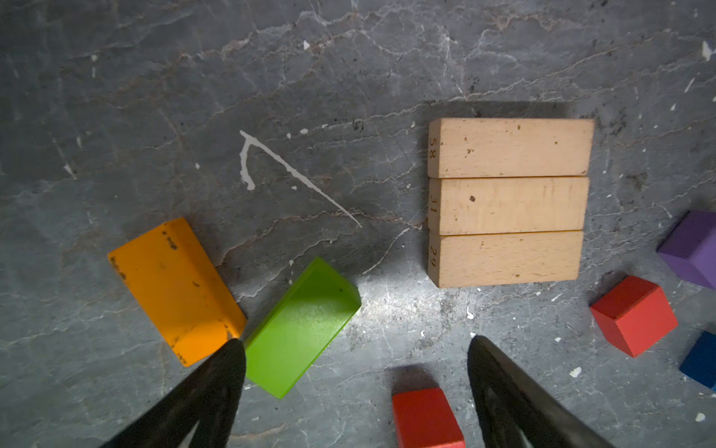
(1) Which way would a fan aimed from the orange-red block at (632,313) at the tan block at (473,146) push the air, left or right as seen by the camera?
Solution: Left.
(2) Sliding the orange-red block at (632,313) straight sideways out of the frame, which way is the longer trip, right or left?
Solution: Left.
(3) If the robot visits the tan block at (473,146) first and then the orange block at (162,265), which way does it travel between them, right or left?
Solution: Left.
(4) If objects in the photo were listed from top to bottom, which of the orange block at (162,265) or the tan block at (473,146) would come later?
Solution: The orange block.
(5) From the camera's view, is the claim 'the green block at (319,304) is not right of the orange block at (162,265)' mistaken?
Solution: Yes.
